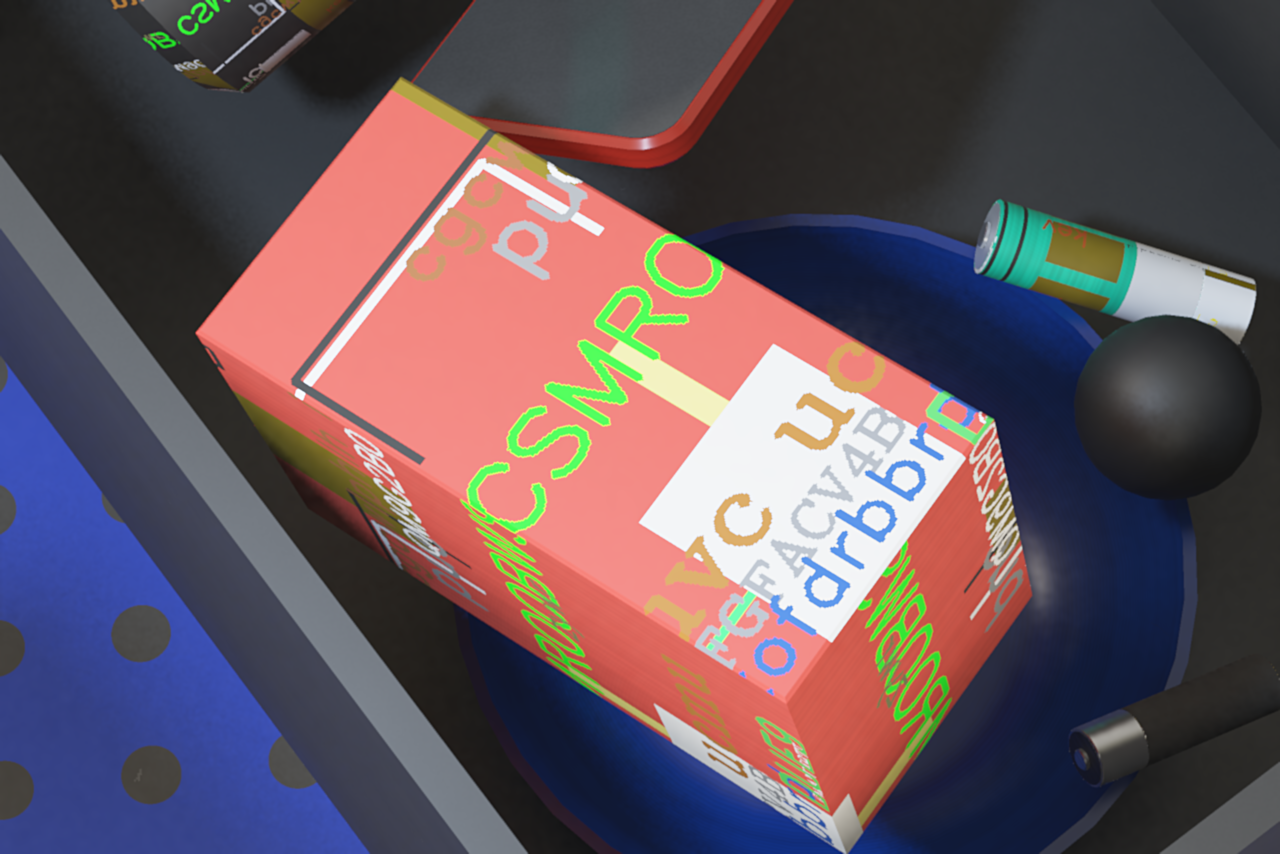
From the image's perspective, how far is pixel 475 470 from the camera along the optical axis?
2.396 ft

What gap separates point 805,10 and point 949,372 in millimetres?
110

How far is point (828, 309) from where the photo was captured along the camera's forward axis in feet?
3.027

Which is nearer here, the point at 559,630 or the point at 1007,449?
the point at 559,630

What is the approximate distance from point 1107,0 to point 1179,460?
16.8cm

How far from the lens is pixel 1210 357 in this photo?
2.806ft

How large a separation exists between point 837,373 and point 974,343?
198 mm

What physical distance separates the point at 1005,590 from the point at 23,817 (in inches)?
10.30

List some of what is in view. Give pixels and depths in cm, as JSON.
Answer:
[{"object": "ball", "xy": [1167, 407], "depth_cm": 85.1}]

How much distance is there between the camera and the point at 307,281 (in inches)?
29.71

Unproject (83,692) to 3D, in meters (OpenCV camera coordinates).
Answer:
(-0.134, 0.064, 0.912)

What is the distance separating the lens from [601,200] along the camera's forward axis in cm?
75.0

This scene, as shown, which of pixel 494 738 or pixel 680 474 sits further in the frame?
pixel 494 738

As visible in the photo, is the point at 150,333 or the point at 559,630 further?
the point at 150,333

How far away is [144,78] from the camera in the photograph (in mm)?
961

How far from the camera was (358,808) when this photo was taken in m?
0.859

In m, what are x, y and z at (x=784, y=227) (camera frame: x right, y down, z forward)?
(0.035, -0.048, 0.907)

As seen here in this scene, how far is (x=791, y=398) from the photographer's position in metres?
0.725
